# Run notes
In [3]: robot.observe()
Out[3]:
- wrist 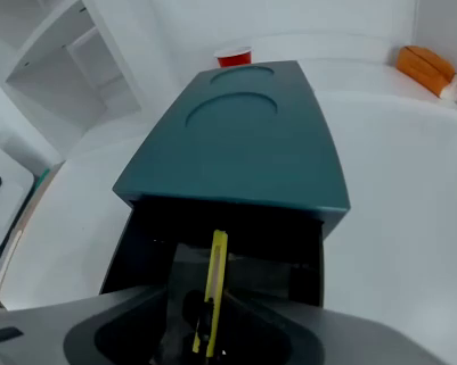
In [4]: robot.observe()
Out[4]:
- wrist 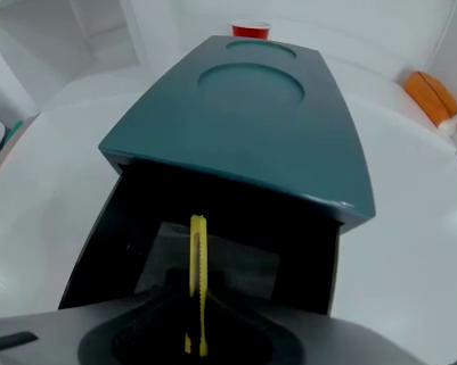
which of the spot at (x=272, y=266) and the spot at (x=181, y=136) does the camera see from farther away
spot at (x=272, y=266)

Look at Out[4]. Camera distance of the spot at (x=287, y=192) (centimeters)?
7.5

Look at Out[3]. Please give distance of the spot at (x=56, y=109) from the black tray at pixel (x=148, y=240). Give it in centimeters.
43.1

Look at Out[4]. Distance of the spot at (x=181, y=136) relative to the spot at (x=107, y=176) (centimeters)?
13.3

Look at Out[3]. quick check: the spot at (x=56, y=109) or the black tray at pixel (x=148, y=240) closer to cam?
black tray at pixel (x=148, y=240)

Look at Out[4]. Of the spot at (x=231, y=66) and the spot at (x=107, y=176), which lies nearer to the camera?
spot at (x=231, y=66)

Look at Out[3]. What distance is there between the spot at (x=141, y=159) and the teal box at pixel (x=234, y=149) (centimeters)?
7.2

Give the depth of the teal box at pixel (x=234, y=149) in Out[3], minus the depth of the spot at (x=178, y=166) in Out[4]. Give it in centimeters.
3.0

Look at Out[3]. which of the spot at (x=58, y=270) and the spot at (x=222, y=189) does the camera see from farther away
spot at (x=58, y=270)

